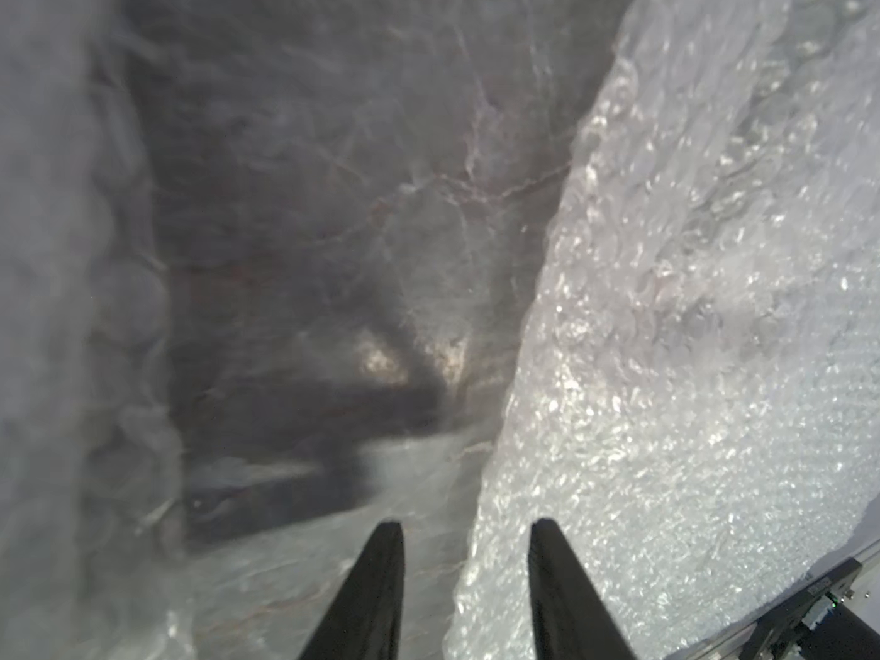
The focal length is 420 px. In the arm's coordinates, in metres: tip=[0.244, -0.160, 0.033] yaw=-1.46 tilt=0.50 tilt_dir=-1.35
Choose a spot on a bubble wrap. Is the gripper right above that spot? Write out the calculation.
Bubble wrap: pixel (807, 202)
Spot straight below the gripper: (423, 488)
Error right in the image ≈ 0.130 m
Error up in the image ≈ 0.058 m
Image right, in the arm's axes = (cos(yaw), sin(yaw)) = (cos(-1.46), sin(-1.46)) = (0.111, -0.994)
Image up, in the arm's axes = (-sin(yaw), cos(yaw)) = (0.994, 0.111)
Move = error right × image right + error up × image up = 0.130 × (0.111, -0.994) + 0.058 × (0.994, 0.111) = (0.072, -0.123) m
Goal = tip + move = (0.244, -0.160) + (0.072, -0.123) = (0.316, -0.283) m
Length of the move = √(0.072² + (-0.123)²) = 0.143 m
Lined up (within 0.02 m)? 0.143 ≥ 0.02, so no
